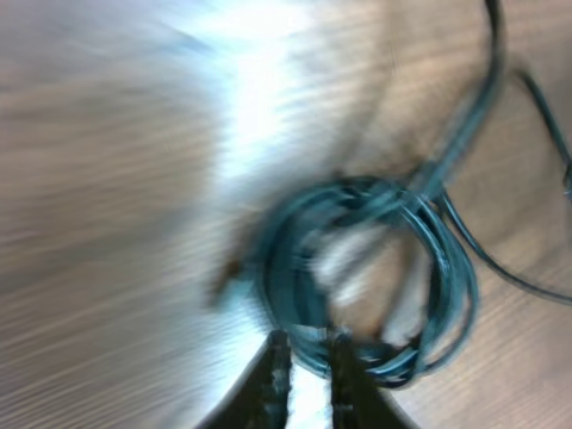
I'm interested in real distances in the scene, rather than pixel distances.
Input: How far apart, point to point, are the spot at x=348, y=268 and the spot at x=104, y=179?
Output: Approx. 0.115 m.
Input: Are the camera and the spot at x=50, y=97 more than 0.2 m apart? Return a boolean.
Output: False
Input: For this photo, is the spot at x=569, y=324 or the spot at x=43, y=274 closer to the camera?
Output: The spot at x=43, y=274.
Input: Depth to the spot at x=104, y=179, please.
Output: Approx. 0.156 m.
Input: In this picture, how far from the camera is the spot at x=348, y=268?
Output: Approx. 0.192 m.
Input: What's the range from the camera to the spot at x=227, y=300?
Output: Approx. 0.182 m.
